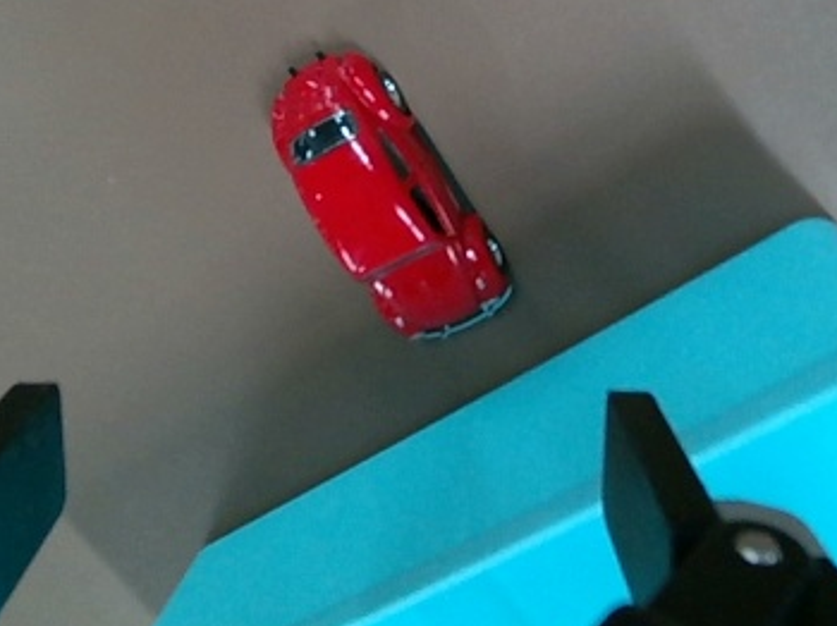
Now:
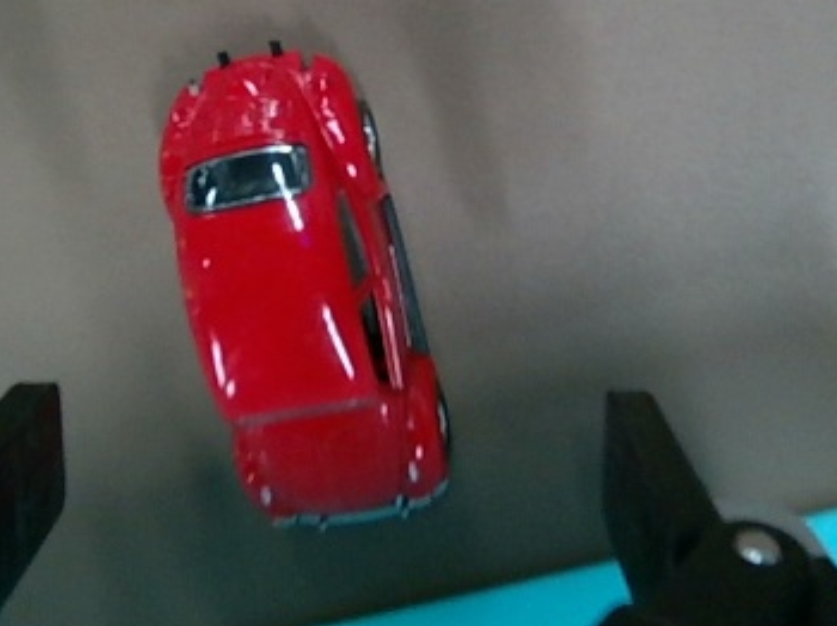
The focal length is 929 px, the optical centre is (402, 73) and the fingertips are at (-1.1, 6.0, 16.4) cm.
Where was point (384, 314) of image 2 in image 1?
[428, 193]
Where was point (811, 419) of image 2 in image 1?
[729, 184]
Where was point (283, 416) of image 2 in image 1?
[391, 270]
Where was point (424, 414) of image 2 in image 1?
[478, 247]
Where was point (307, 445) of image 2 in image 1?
[412, 283]
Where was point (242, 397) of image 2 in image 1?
[363, 266]
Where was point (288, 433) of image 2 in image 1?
[398, 279]
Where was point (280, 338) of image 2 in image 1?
[373, 225]
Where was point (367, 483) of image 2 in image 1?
[457, 299]
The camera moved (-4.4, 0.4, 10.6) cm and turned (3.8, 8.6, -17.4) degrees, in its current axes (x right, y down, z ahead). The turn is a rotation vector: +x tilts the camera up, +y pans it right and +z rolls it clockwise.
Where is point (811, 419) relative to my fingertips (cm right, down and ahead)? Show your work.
Same point in image 1: (729, 184)
Lens distortion: small
Corrected for the turn = (729, 184) rotated by (-3.8, -8.6, 17.4) degrees = (529, 311)
Shift in x = 529 − 811 = -282 px
Pixels from centre = 529 − 402 = 127 px
Depth = (focal length × move right − pixels from centre × move ahead) ÷ shift = (929 × (-4.4) − 127 × 10.6) ÷ (-282) = (-4087.6 − 1346.2) ÷ (-282) = -5433.8 ÷ (-282) = 19.3 cm
Right of the camera ≈ 8.6 cm
Down from the camera ≈ 7.3 cm
From the fingertips = (right, down, depth) − fingertips = (8.6, 7.3, 19.3) − (-1.1, 6.0, 16.4) = (9.7, 1.3, 2.9) cm
Would the fingertips close on that exact spot? no
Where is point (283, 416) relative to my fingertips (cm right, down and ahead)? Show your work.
Same point in image 1: (391, 270)
Lens distortion: small
Corrected for the turn = (391, 270) rotated by (-3.8, -8.6, 17.4) degrees = (181, 304)
Shift in y = 304 − 416 = -112 px
Pixels from centre = 304 − 73 = 231 px
Depth = (focal length × move down − pixels from centre × move ahead) ÷ shift = (929 × 0.4 − 231 × 10.6) ÷ (-112) = (371.6 − 2448.6) ÷ (-112) = -2077 ÷ (-112) = 18.5 cm
Right of the camera = (x − centre x) × depth ÷ focal length = (283 − 402) × 18.5 ÷ 929 = -2.4 cm
Down from the camera = (y − centre y) × depth ÷ focal length = (416 − 73) × 18.5 ÷ 929 = 6.8 cm
From the fingertips = (right, down, depth) − fingertips = (-2.4, 6.8, 18.5) − (-1.1, 6.0, 16.4) = (-1.3, 0.8, 2.1) cm
Would the fingertips close on that exact spot? no
